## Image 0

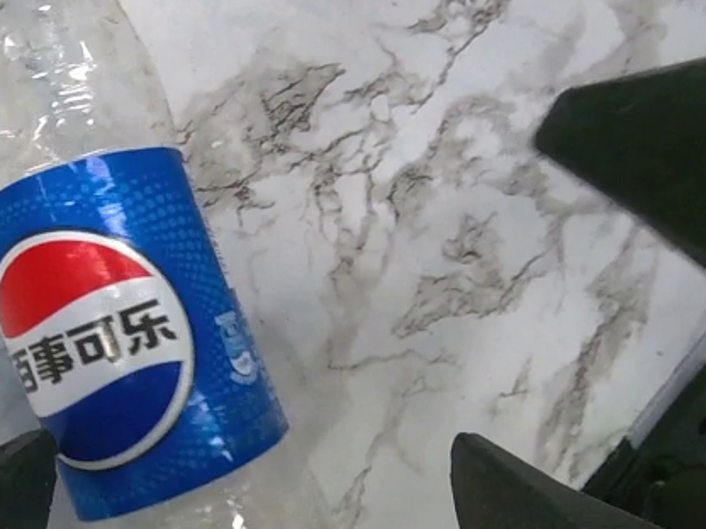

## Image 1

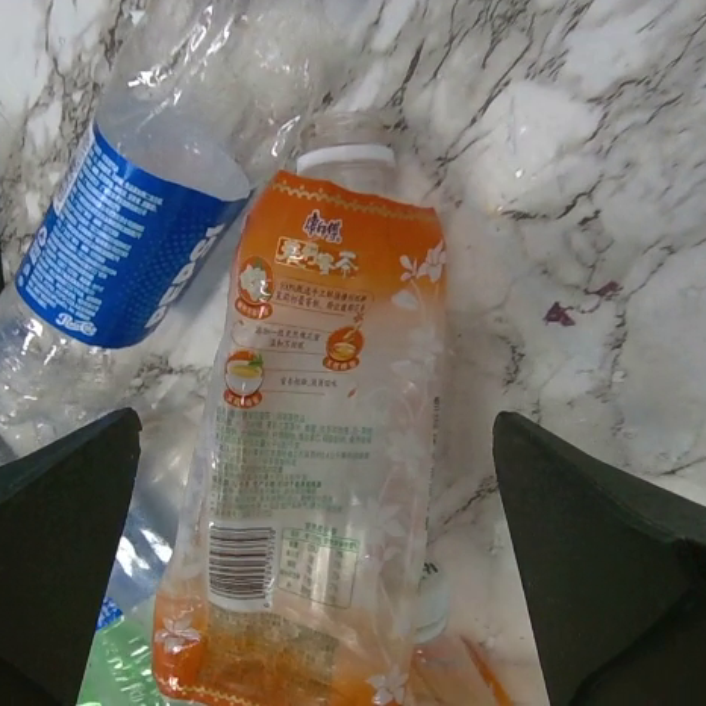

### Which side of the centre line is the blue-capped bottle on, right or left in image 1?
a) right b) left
b

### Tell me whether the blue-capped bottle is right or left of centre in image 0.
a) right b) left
b

